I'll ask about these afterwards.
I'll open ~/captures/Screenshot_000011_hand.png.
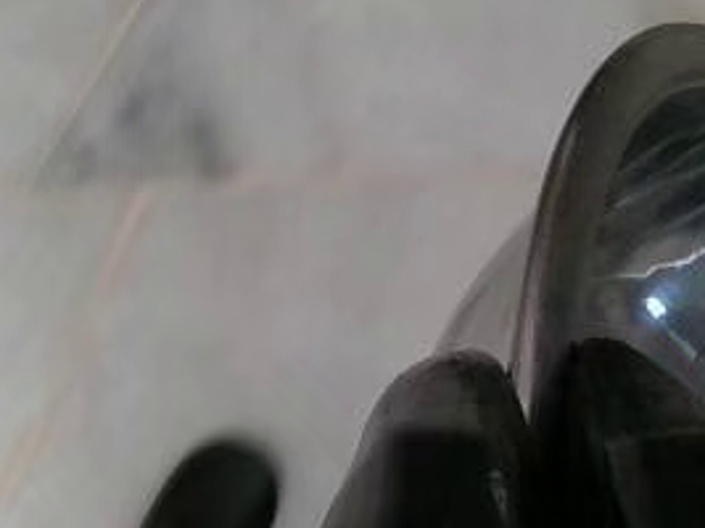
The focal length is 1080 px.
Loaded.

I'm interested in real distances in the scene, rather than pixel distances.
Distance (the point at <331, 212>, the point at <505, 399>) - 60 cm
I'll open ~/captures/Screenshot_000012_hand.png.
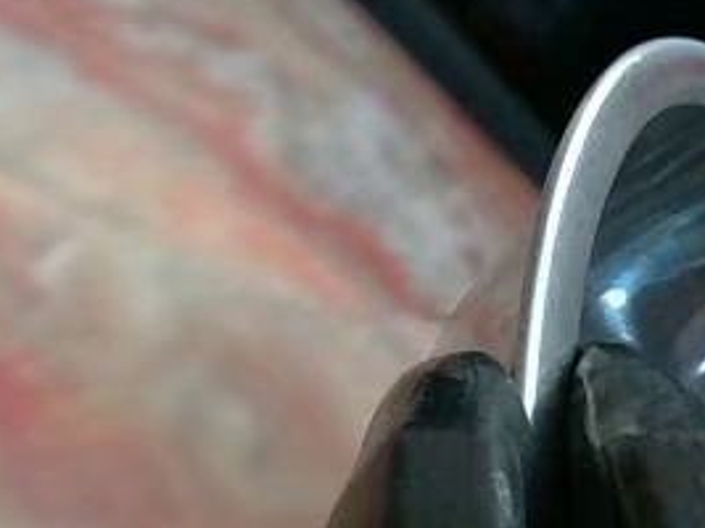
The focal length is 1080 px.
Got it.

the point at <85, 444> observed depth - 28 cm
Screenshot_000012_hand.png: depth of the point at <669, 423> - 8 cm
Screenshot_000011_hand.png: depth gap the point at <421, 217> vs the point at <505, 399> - 61 cm
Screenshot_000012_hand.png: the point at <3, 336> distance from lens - 29 cm
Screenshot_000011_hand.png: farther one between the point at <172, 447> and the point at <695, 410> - the point at <172, 447>
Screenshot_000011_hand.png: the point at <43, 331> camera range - 64 cm
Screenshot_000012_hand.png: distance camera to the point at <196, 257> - 40 cm
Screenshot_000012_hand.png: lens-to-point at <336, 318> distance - 45 cm
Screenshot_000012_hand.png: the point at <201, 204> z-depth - 43 cm
